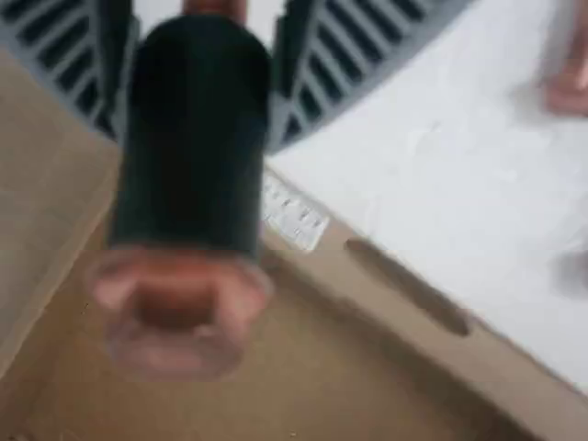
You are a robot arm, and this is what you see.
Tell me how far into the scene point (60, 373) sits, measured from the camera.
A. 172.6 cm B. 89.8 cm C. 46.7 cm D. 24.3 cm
D
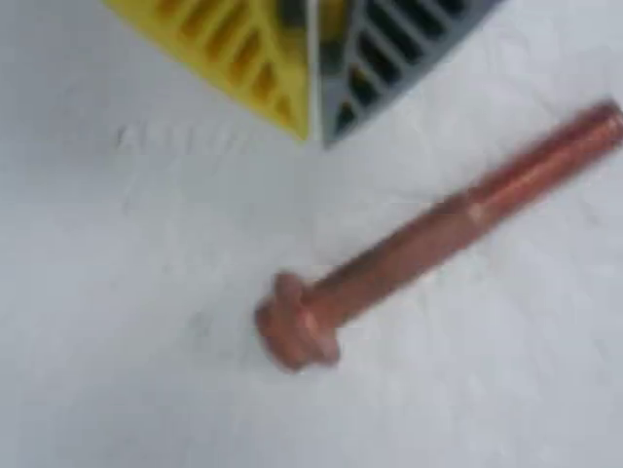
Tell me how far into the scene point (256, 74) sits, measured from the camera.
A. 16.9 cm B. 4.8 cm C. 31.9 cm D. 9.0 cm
D
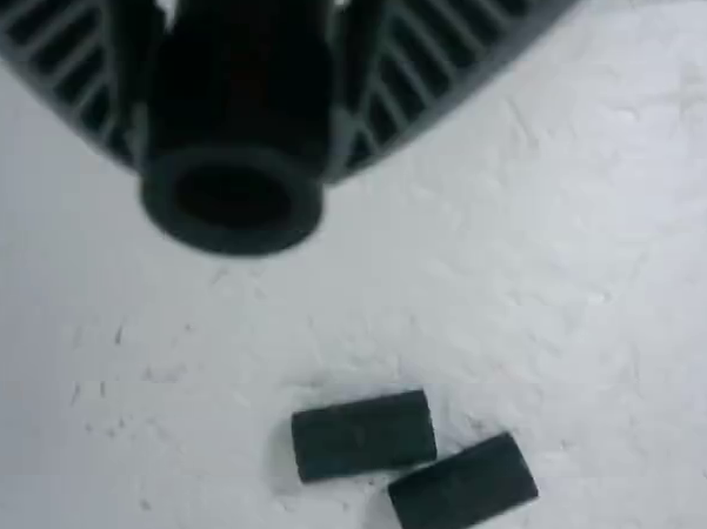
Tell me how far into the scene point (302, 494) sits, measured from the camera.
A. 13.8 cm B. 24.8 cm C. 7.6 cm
B
